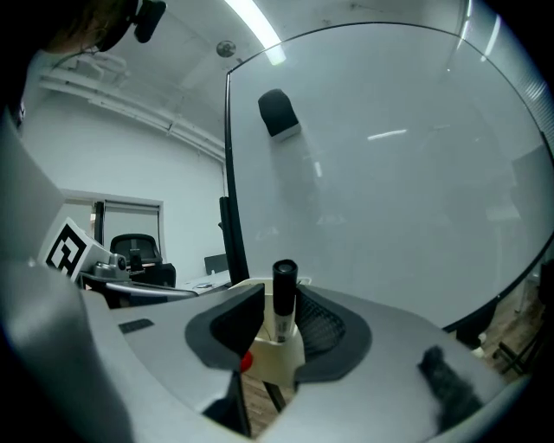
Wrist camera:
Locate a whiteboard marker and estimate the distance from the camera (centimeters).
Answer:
(285, 298), 9.4 cm
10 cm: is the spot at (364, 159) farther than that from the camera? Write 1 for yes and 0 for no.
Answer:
1
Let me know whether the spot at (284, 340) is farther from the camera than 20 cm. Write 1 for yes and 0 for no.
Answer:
0
